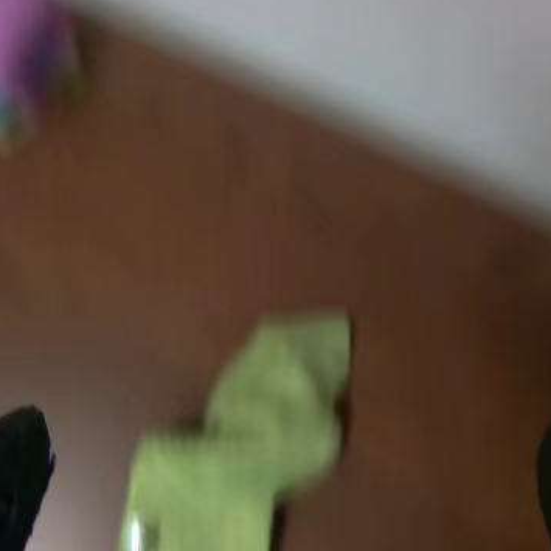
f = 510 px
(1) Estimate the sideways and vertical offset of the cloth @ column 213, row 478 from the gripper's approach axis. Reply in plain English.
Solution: To line the gripper up with the cloth @ column 213, row 478 in its own frame, it should move 7 cm left and 30 cm down.
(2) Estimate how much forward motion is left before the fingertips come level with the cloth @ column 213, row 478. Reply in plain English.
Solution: The axial distance from the jaws to the cloth @ column 213, row 478 is 27 cm.
